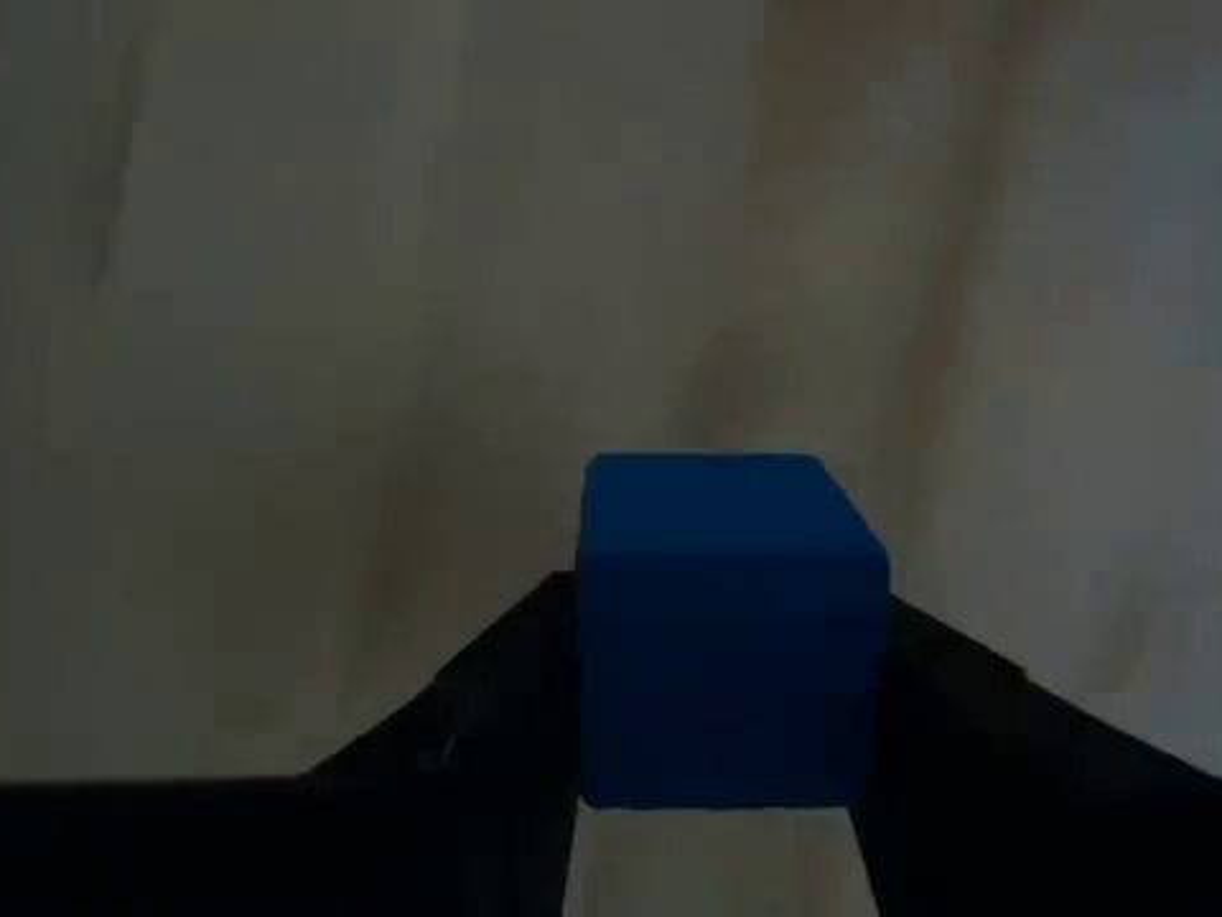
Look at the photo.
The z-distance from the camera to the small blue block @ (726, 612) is 8.0 centimetres.
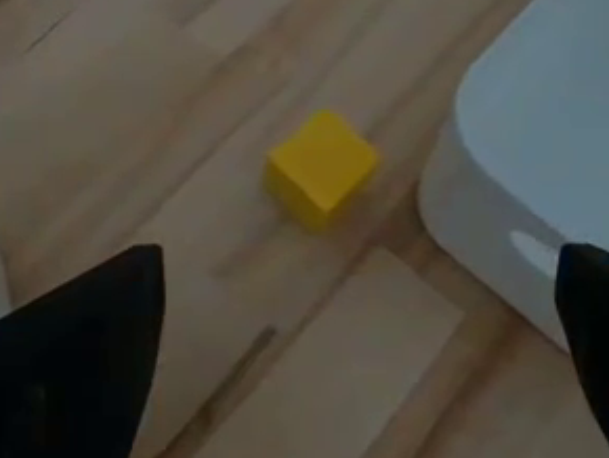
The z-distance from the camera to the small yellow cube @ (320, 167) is 23.9 centimetres.
